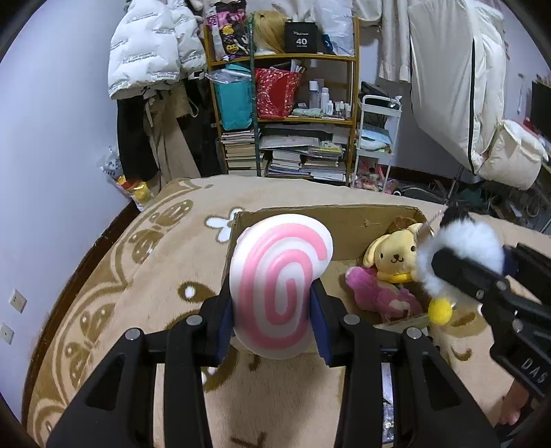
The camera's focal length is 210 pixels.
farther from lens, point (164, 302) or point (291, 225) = Point (164, 302).
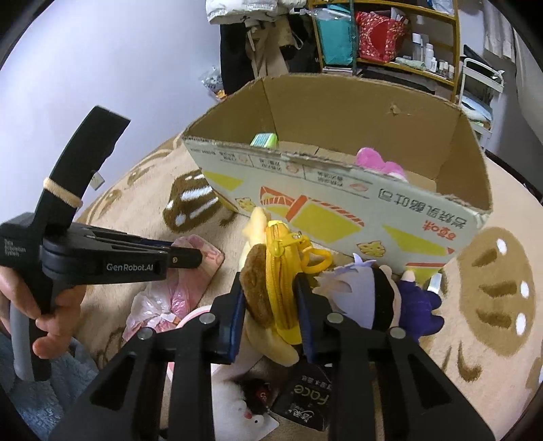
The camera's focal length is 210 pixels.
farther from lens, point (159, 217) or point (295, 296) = Point (159, 217).
